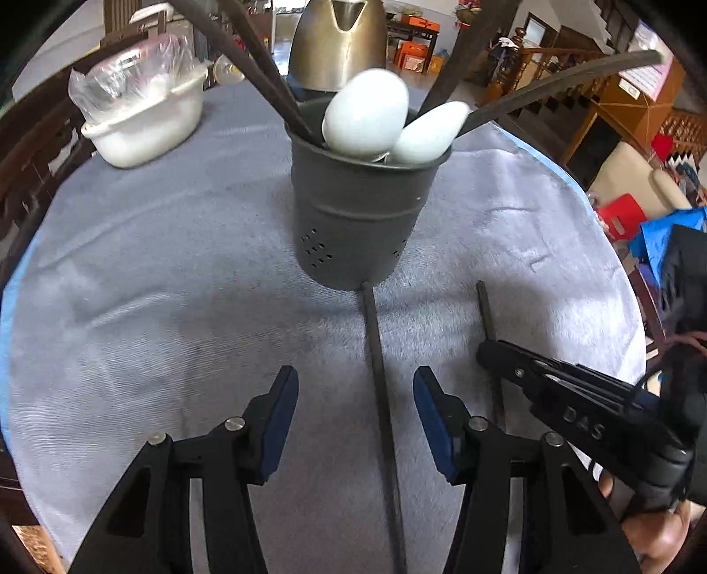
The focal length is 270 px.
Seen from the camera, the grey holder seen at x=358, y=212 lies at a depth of 0.12 m.
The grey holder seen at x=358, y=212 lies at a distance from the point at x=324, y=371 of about 0.09 m.
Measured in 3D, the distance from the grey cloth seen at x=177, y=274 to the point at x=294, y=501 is 0.17 m.
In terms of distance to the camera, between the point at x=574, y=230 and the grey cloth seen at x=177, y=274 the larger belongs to the point at x=574, y=230.
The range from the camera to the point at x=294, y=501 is 0.11 m.
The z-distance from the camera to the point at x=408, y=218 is 0.13 m.
